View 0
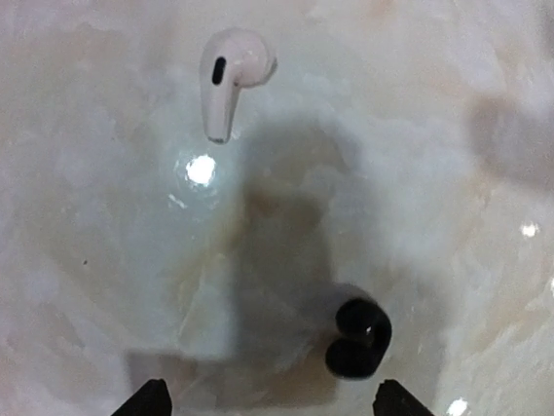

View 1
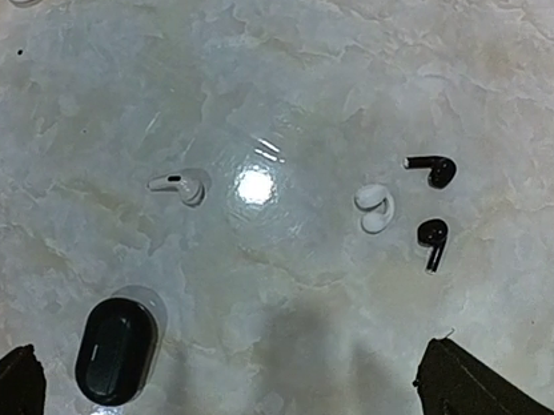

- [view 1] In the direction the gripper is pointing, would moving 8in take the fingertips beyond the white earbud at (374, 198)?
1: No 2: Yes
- 2
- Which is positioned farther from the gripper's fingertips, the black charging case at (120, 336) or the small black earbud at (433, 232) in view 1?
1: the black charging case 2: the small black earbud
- 2
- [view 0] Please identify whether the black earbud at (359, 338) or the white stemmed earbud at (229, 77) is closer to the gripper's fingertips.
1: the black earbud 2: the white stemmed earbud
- 1
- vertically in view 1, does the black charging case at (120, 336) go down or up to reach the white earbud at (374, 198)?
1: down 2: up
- 2
